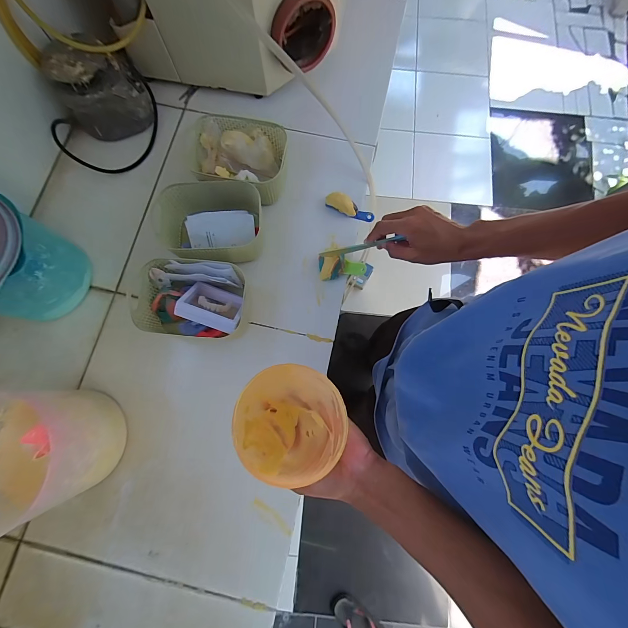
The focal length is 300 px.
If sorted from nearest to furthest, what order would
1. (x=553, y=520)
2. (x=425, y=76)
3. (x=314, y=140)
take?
(x=553, y=520), (x=314, y=140), (x=425, y=76)

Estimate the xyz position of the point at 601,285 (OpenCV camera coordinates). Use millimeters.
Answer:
(196, -20, 204)

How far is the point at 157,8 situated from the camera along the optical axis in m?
0.482

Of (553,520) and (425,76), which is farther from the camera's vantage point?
(425,76)

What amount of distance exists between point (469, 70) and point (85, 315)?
7.333ft

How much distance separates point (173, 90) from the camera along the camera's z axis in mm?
618

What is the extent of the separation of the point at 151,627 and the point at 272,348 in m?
0.429

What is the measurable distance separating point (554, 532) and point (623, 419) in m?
0.080

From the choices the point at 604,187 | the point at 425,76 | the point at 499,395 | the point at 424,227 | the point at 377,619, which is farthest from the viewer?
the point at 425,76

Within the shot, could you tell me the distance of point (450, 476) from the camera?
0.963ft

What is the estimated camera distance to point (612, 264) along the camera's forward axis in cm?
20.2

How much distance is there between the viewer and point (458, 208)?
1471 mm

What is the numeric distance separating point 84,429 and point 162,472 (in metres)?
0.145

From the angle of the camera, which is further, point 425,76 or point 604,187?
point 425,76

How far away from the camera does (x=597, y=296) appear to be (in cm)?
20.2

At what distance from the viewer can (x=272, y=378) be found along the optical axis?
0.334 m

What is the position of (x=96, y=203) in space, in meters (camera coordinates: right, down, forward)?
(-0.422, -0.214, 0.579)

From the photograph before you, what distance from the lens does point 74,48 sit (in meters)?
0.500

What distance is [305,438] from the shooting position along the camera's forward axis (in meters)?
0.360

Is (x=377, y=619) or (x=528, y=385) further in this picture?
(x=377, y=619)

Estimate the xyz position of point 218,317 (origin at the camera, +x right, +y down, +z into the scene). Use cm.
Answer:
(-14.0, 0.5, 43.7)

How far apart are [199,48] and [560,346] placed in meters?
0.691

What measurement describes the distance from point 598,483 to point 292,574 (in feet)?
4.463
